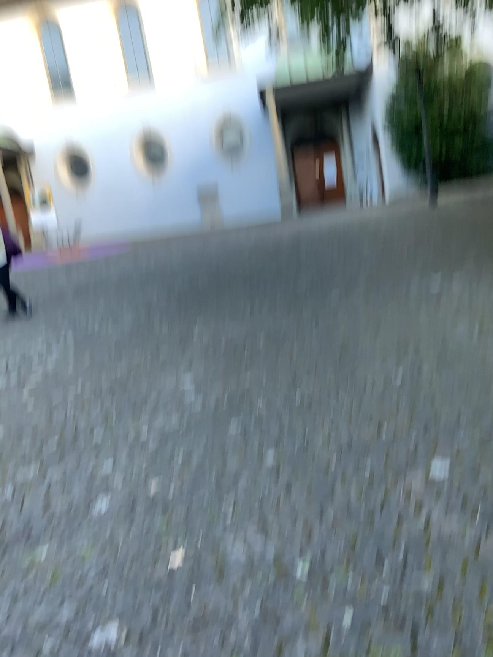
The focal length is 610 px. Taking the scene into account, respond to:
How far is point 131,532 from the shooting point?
224 centimetres

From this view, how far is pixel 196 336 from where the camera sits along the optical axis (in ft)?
15.0

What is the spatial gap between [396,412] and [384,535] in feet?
2.96

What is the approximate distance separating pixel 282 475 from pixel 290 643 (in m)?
0.87

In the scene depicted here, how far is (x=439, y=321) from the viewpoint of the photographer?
3.81m

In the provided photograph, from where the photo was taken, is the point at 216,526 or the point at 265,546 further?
the point at 216,526

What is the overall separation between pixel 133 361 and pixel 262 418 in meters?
1.55

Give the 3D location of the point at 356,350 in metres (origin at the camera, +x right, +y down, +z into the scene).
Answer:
(0.65, 0.13, 3.64)

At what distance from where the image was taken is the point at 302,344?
394 cm

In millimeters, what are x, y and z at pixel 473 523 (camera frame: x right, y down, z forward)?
(698, 602, 1890)

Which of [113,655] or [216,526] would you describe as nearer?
[113,655]

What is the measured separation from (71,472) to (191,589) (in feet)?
3.85

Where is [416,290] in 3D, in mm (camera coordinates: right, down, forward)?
(1275, -286, 4596)

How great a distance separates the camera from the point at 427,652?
4.83 ft

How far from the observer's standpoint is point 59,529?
7.79ft

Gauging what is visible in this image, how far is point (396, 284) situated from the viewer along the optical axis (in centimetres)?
487

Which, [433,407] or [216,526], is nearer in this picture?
[216,526]

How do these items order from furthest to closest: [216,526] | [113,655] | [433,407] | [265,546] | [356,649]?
[433,407] → [216,526] → [265,546] → [113,655] → [356,649]

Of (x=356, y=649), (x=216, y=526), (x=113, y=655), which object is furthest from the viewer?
(x=216, y=526)

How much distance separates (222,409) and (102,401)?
0.87 meters

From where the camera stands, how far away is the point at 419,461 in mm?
2314

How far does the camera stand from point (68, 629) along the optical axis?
1797mm

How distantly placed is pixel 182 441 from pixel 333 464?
32.0 inches
